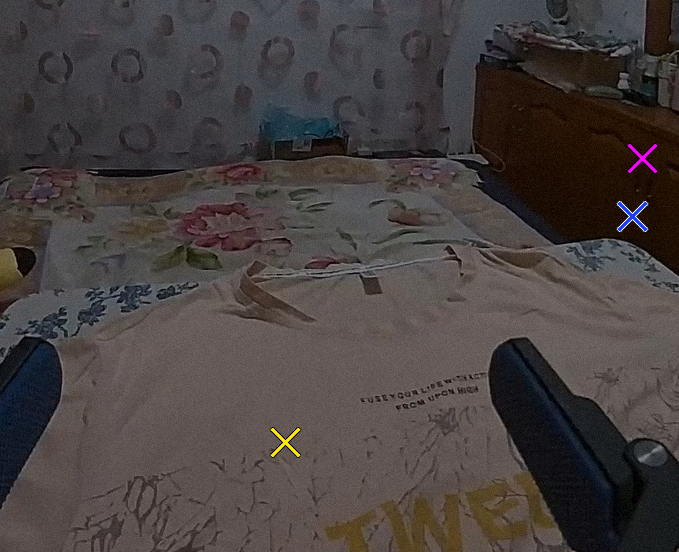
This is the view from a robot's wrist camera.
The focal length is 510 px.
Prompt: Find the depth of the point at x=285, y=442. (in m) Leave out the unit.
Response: 0.30

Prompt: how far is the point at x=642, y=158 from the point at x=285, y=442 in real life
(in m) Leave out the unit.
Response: 1.52

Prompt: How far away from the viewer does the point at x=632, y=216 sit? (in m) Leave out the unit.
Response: 1.46

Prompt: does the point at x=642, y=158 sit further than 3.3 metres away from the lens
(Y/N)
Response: N

